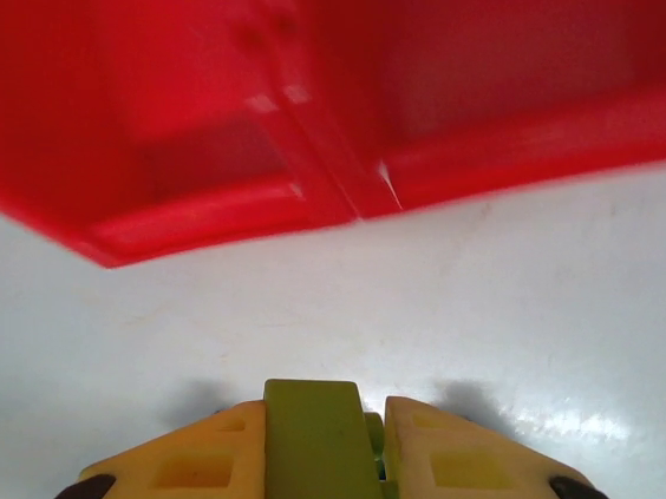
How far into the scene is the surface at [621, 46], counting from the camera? About 15.5 centimetres
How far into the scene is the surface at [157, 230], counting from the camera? About 18.2 centimetres
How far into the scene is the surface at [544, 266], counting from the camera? About 18.0 centimetres
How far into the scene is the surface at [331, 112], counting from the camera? About 12.1 centimetres
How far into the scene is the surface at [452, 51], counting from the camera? About 17.0 centimetres
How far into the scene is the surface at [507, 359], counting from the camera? About 19.2 centimetres
